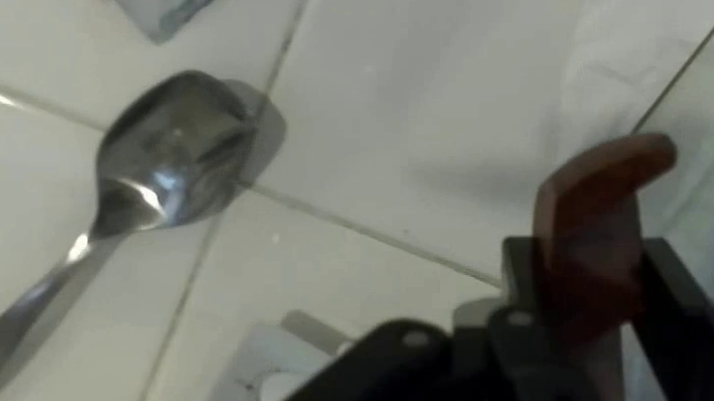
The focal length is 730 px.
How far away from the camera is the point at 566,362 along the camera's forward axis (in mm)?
109

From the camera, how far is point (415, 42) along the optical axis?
247mm

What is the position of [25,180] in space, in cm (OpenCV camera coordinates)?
(-11.0, -0.7, 26.2)

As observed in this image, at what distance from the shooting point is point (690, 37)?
0.784 ft

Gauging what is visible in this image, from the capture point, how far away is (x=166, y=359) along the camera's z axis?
0.916ft

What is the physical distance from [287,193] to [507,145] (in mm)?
80

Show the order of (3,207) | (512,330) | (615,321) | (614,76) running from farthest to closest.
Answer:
(3,207)
(614,76)
(615,321)
(512,330)

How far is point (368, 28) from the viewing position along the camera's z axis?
246 mm

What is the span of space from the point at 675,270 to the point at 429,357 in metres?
0.062

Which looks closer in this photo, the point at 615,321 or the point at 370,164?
the point at 615,321

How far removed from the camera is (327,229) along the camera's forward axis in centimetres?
26.5

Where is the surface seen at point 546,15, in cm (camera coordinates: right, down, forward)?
(6.5, -6.3, 24.3)

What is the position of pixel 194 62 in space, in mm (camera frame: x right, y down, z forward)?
(-53, -46, 251)

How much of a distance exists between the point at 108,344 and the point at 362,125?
122mm

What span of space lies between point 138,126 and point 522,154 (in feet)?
0.418

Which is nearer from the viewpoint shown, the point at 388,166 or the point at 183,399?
the point at 388,166

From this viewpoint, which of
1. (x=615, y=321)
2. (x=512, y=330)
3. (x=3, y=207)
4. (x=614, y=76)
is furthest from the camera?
(x=3, y=207)

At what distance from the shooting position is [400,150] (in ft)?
0.842

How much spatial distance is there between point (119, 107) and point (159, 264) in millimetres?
56

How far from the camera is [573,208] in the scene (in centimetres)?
15.0

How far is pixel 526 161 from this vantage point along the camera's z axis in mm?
256

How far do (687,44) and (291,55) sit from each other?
0.445 feet
